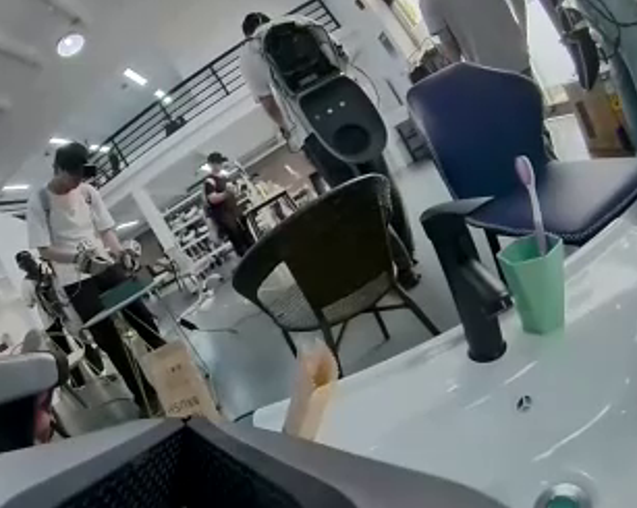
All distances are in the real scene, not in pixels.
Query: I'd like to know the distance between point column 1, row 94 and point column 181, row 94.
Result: 3.88 metres.
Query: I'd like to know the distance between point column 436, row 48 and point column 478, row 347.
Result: 4.45 metres.
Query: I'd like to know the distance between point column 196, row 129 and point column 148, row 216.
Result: 1.96 metres.
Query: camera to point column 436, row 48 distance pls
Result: 3.71 metres.
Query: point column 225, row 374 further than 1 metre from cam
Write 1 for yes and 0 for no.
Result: 1
